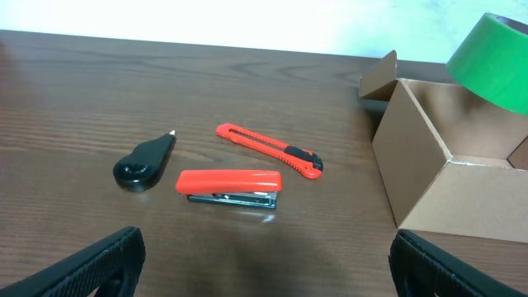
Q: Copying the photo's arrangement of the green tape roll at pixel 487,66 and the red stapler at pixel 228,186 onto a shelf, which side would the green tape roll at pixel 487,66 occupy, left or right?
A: right
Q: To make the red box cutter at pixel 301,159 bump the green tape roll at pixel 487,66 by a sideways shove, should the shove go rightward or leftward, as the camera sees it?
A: rightward
